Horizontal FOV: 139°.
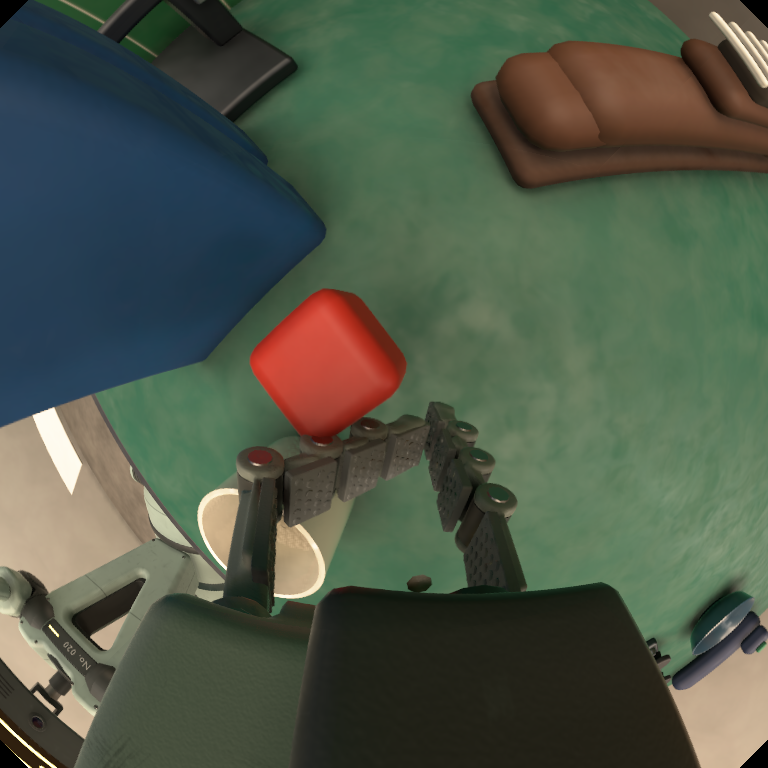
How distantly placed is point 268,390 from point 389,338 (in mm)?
50

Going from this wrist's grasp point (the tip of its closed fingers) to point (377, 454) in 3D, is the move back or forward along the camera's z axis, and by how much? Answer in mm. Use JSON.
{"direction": "back", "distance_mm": 34}

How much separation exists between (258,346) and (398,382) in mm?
50

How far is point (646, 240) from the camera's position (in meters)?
0.17

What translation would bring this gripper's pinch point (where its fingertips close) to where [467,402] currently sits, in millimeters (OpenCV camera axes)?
(60, -8, 79)

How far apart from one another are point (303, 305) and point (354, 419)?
0.04 m

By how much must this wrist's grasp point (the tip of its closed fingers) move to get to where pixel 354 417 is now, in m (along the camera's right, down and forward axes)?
(-0.012, -0.010, -0.044)

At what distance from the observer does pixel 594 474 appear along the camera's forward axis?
0.22m

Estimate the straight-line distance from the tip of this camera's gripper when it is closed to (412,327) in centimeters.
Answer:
9.8

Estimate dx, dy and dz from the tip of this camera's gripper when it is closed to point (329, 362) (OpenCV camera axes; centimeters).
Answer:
(-1.9, -2.8, -5.0)

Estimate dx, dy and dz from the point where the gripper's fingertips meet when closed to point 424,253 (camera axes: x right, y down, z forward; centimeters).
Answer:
(2.7, -11.3, 6.0)

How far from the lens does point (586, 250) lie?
0.19 meters

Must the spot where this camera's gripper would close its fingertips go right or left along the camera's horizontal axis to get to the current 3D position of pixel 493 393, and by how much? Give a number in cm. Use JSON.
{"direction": "right", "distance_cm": 7.9}

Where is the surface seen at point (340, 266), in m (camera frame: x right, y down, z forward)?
(-0.032, -0.086, 0.219)

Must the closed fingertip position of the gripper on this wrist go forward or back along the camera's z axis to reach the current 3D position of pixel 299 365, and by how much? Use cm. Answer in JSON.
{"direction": "back", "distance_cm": 4.8}

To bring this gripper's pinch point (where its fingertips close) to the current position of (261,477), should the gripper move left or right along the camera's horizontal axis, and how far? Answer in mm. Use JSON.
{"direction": "left", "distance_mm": 36}

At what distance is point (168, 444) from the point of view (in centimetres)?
28.8

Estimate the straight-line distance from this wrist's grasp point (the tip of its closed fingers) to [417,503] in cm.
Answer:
13.4

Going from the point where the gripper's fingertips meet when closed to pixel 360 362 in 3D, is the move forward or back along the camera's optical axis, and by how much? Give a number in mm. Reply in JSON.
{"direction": "back", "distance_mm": 51}

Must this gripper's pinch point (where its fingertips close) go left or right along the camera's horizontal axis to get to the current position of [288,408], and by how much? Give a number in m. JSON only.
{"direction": "left", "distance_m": 0.035}
